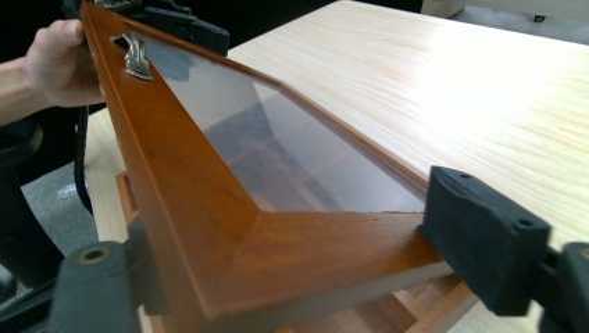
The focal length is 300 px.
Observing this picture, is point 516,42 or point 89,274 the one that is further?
point 516,42

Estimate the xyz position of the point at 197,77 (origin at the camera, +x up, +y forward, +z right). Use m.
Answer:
(0.067, 0.224, -0.071)

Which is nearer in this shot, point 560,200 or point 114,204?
point 560,200

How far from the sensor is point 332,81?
0.446 meters

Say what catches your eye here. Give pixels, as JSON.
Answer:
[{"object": "small metal handle", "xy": [135, 56]}]

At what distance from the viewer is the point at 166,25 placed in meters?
0.294

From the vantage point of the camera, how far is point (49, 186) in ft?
5.253

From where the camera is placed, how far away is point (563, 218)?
233 millimetres

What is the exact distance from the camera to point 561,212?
0.236 m

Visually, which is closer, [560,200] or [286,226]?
[286,226]

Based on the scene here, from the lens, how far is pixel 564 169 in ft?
0.861

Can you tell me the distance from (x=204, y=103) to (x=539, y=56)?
0.434 m

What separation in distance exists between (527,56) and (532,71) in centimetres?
3.8

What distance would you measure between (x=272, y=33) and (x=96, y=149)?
0.396m

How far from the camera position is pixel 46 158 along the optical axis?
130.5cm

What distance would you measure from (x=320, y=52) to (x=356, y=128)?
22.6 centimetres

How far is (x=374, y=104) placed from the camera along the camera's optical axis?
0.386 meters

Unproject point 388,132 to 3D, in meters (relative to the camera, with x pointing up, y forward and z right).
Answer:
(0.040, 0.343, 0.108)
